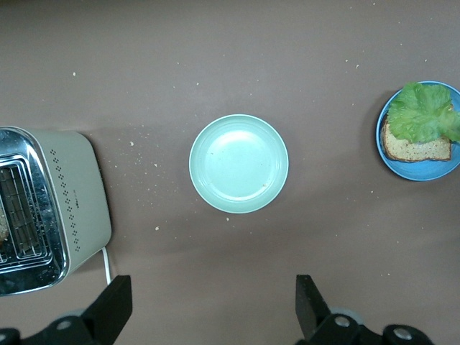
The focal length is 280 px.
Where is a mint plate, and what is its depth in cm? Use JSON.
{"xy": [239, 163], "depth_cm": 57.5}
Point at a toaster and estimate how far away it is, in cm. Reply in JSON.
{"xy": [72, 194], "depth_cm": 45.2}
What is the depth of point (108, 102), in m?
0.56
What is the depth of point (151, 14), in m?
0.54
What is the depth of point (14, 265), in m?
0.41
